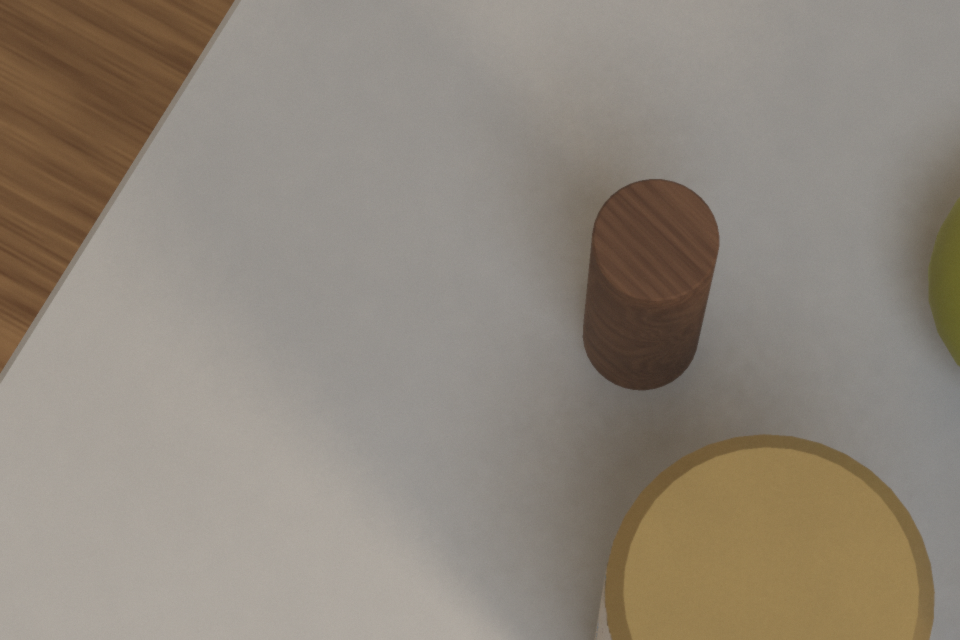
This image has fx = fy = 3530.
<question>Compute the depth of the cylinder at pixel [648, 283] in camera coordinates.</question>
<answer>83.1 cm</answer>
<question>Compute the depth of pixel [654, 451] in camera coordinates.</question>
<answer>91.0 cm</answer>
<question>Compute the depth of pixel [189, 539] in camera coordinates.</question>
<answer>90.4 cm</answer>
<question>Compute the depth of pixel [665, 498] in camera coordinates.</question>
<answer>79.4 cm</answer>
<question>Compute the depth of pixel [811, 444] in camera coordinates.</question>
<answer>80.0 cm</answer>
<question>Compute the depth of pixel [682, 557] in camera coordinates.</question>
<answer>79.0 cm</answer>
